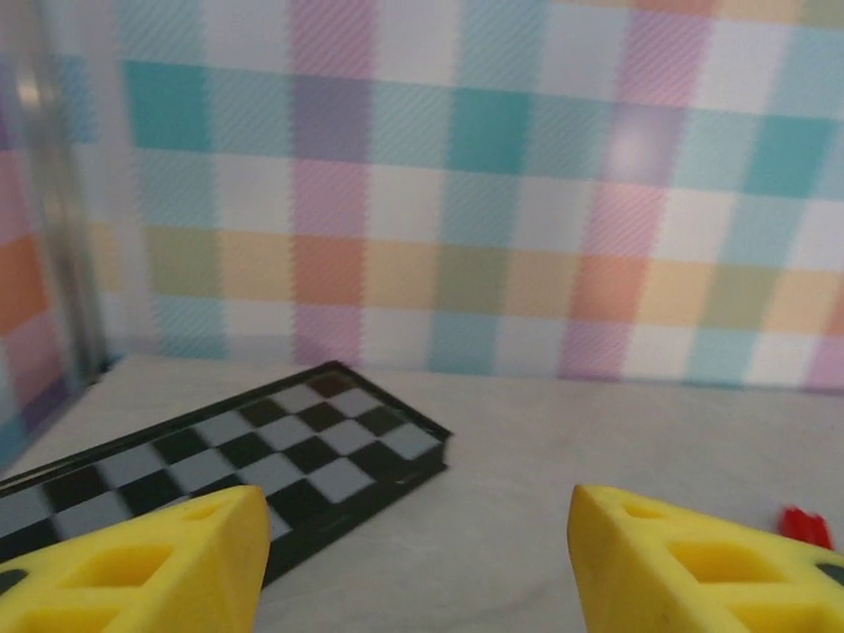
Along the camera's viewing axis, the chequerboard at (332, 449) is 454 mm out.
To line the gripper up with the chequerboard, it needs to move 72 mm left.
